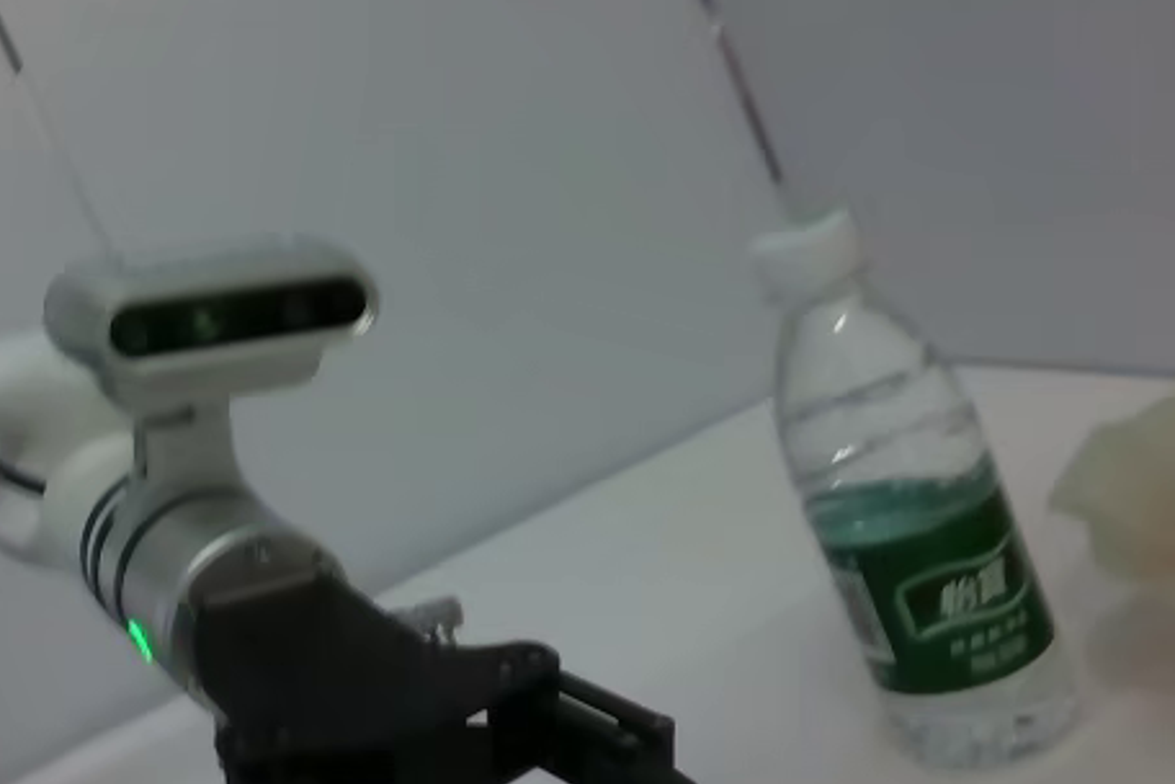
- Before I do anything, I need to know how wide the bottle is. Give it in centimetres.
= 5.7
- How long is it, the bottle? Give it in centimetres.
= 18.0
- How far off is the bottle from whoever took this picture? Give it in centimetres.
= 48.0
